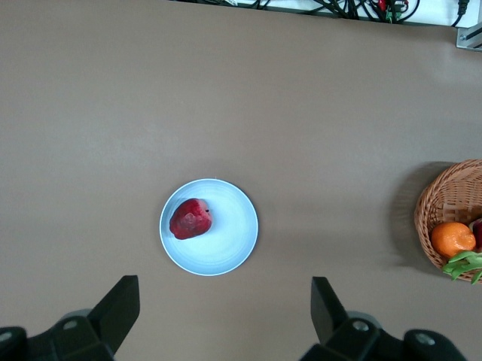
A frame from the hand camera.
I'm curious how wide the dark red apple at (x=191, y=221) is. 3.1 in.
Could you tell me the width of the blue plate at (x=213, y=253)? 7.8 in.
